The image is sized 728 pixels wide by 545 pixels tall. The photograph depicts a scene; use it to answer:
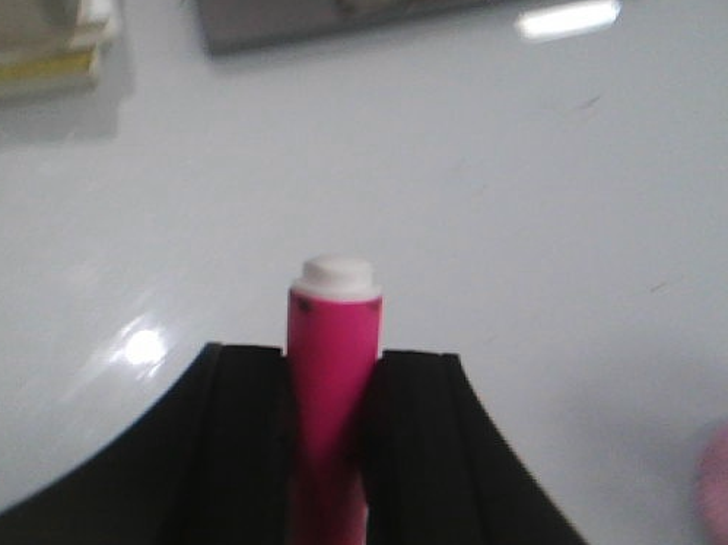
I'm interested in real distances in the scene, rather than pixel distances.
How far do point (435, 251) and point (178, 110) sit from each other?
0.550ft

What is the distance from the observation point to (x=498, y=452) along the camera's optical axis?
3.63 inches

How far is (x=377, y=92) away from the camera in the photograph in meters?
0.42

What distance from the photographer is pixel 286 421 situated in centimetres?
10.4

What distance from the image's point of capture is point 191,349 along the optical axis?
0.33 metres

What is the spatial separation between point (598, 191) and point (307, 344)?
31.6cm

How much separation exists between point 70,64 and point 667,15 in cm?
36.8

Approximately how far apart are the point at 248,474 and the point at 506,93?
374 mm

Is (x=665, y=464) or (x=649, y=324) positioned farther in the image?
(x=649, y=324)

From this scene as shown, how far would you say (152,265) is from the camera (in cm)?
34.9

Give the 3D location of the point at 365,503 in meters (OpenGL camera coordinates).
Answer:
(0.000, -0.037, -0.117)

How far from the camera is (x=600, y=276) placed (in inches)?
14.26

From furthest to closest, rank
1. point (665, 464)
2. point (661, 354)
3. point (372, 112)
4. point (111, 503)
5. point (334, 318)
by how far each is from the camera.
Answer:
point (372, 112) > point (661, 354) > point (665, 464) > point (334, 318) > point (111, 503)

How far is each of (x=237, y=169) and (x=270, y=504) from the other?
0.32 metres

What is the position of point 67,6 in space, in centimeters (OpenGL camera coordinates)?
(-15.2, 13.7, -35.9)

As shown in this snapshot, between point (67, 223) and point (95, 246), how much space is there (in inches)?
0.84

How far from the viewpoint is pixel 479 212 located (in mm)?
377

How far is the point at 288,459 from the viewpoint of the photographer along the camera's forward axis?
0.343ft

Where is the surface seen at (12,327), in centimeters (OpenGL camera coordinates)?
(-16.2, -2.5, -32.7)

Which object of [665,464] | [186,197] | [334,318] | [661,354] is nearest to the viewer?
[334,318]

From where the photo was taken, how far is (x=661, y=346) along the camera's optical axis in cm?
34.5

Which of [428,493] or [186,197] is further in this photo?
[186,197]

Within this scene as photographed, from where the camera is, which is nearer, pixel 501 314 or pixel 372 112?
pixel 501 314
